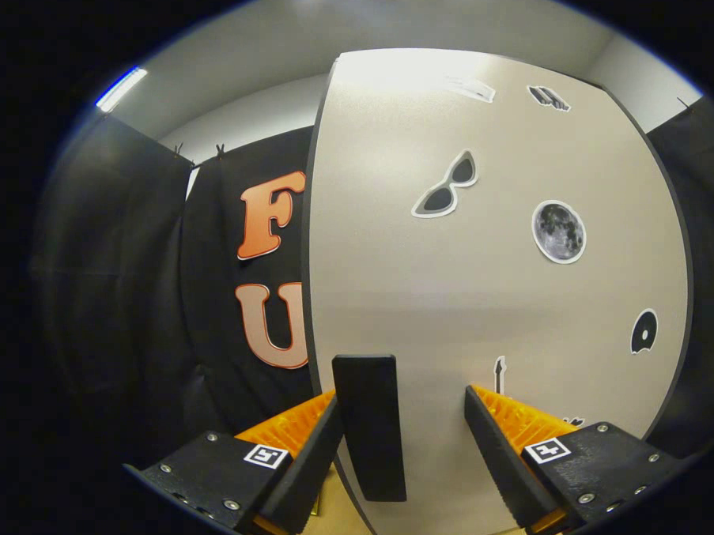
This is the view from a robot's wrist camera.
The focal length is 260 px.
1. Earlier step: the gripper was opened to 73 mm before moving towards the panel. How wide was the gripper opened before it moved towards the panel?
It was opened to 73 mm.
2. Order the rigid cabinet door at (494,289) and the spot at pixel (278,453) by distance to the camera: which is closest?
the spot at pixel (278,453)
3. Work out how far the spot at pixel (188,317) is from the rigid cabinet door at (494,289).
about 82.6 cm
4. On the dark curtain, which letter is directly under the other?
The U is under the F
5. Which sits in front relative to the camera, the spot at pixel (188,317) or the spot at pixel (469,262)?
the spot at pixel (469,262)
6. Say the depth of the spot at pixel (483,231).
about 15.3 cm
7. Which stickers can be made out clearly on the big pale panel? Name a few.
Sunglasses and a moon
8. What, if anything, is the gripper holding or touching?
A black bar-shaped piece is at the left finger, but it isn't clear whether the gripper is holding it.
